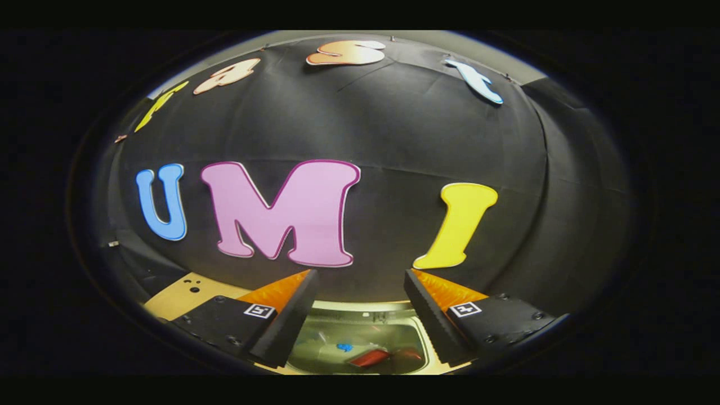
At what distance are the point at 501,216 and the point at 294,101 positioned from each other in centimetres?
62.3

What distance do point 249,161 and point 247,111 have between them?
0.434ft

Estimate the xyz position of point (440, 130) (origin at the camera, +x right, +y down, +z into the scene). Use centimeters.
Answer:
(17.0, -17.3, 32.1)

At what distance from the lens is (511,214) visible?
0.397 metres

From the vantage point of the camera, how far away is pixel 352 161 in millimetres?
328

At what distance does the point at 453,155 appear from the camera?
33.6 cm

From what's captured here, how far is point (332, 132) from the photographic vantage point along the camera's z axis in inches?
12.30

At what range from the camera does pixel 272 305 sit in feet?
0.261

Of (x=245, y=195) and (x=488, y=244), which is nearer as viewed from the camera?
(x=245, y=195)

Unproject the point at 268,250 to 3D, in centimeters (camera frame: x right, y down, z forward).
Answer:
(-21.6, 12.9, 36.6)

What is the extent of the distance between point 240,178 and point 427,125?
1.340 ft

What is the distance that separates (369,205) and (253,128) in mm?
309

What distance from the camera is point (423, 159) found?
0.336m

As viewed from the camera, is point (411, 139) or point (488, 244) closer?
point (411, 139)

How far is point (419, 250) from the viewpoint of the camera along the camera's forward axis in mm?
400

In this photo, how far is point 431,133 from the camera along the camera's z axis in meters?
0.322

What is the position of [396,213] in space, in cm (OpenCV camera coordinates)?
(7.5, 2.5, 36.3)

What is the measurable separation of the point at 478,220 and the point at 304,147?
0.454 metres

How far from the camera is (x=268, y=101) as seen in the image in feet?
0.920

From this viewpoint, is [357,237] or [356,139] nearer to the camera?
[356,139]

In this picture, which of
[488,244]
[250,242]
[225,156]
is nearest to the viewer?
[225,156]

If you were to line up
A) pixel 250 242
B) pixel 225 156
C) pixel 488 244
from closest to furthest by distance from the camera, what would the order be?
pixel 225 156 < pixel 250 242 < pixel 488 244

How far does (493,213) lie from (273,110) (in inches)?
23.90
